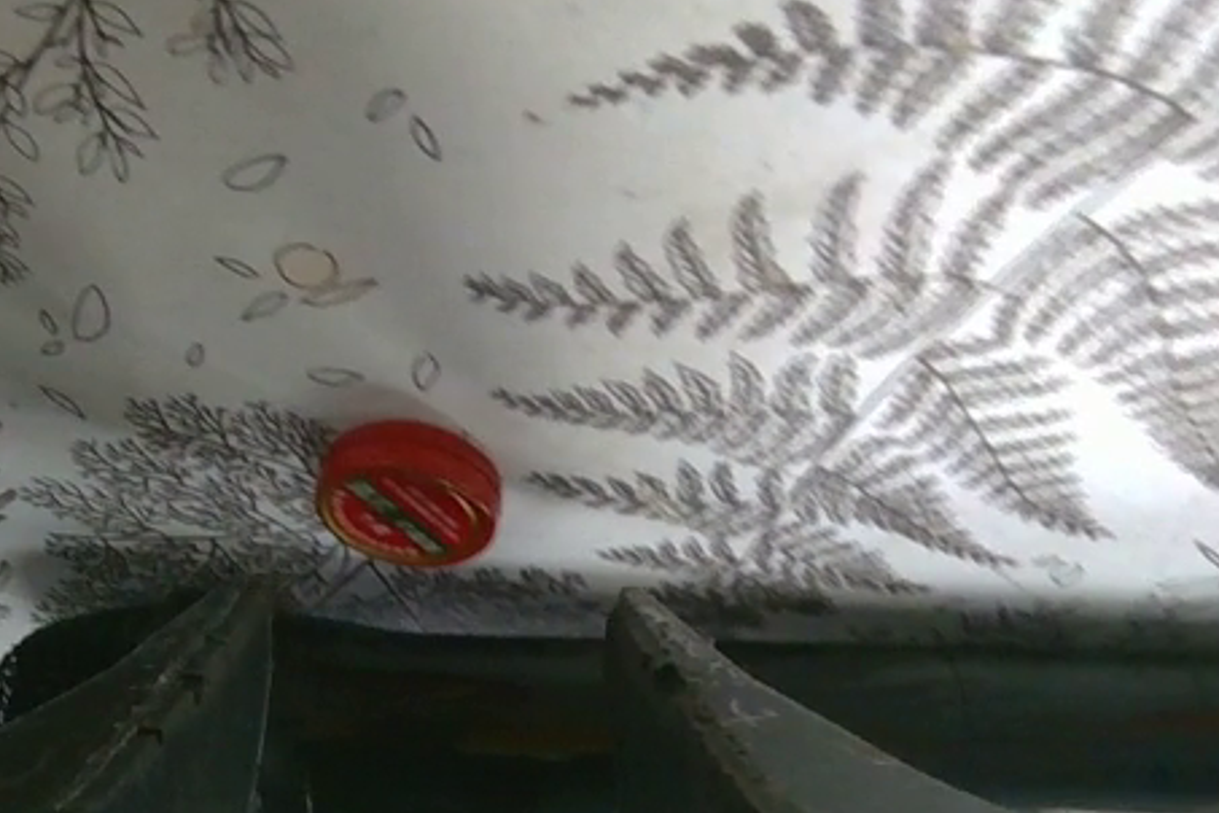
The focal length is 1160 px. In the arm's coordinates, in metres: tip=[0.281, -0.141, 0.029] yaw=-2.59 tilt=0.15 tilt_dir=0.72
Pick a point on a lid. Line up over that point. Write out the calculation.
Lid: pixel (404, 488)
Spot straight below the gripper: (446, 502)
Error right in the image ≈ -0.006 m
Error up in the image ≈ 0.001 m
Image right, in the arm's axes = (cos(yaw), sin(yaw)) = (cos(-2.59), sin(-2.59)) = (-0.852, -0.524)
Image up, in the arm's axes = (-sin(yaw), cos(yaw)) = (0.524, -0.852)
Move = error right × image right + error up × image up = -0.006 × (-0.852, -0.524) + 0.001 × (0.524, -0.852) = (0.006, 0.002) m
Goal = tip + move = (0.281, -0.141) + (0.006, 0.002) = (0.287, -0.139) m
Distance to move = √(0.006² + 0.002²) = 0.006 m
Lined up to begin with (within 0.02 m)? 0.006 < 0.02, so yes
